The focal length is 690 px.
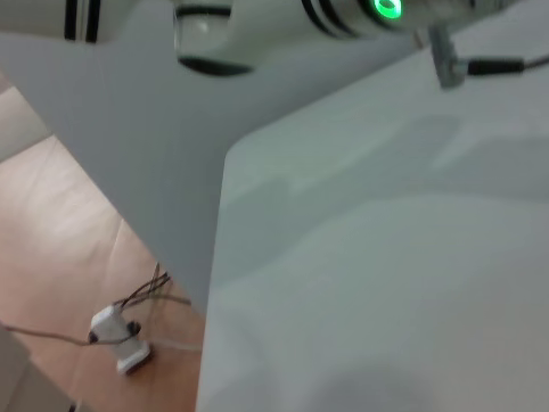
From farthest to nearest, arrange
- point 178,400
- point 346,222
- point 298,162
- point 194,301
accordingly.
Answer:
point 178,400 > point 194,301 > point 298,162 > point 346,222

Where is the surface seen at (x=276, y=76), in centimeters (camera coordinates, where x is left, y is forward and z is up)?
(-0.2, 69.9, 13.2)

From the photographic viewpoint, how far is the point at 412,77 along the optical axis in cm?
63.9

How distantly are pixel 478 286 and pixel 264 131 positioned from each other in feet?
1.18

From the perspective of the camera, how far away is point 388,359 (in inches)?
14.83

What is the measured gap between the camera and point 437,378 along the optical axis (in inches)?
13.83

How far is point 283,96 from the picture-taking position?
0.71m

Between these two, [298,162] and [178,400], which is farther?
[178,400]

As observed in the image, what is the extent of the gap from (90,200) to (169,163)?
2272 millimetres

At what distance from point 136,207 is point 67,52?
19.6 centimetres

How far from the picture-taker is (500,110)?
52.2 cm

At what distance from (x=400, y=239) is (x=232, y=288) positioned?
12.8 centimetres

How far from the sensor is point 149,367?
5.946 feet

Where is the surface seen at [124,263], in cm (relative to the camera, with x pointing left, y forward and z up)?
(50.3, 232.3, -19.3)

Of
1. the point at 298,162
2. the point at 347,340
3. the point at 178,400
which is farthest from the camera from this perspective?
the point at 178,400

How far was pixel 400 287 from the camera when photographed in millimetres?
418

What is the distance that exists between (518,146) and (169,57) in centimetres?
36.1

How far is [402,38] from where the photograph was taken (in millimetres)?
672

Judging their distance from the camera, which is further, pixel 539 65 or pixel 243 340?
pixel 539 65

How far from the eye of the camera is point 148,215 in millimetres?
803

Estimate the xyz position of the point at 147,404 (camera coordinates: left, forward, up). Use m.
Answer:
(0.309, 1.699, -0.483)

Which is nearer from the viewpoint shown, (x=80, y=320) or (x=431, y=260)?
(x=431, y=260)

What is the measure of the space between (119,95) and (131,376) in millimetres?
1258
